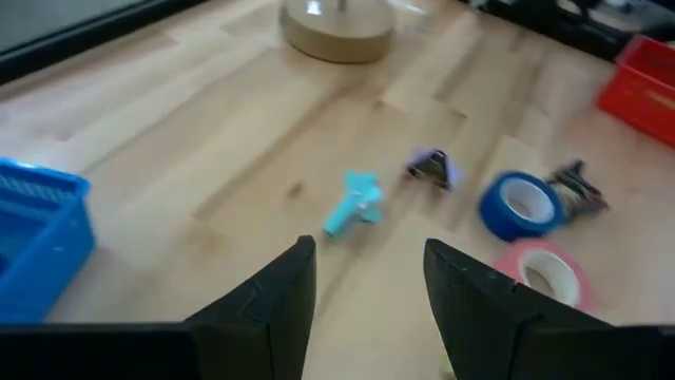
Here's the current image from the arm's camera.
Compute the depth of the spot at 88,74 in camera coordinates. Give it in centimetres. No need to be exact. approximately 33cm
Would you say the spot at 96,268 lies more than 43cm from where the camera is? no
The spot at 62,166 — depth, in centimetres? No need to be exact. approximately 27cm
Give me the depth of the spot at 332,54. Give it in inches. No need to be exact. approximately 15in
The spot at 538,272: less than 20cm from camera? no
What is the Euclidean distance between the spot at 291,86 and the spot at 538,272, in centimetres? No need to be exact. approximately 29cm
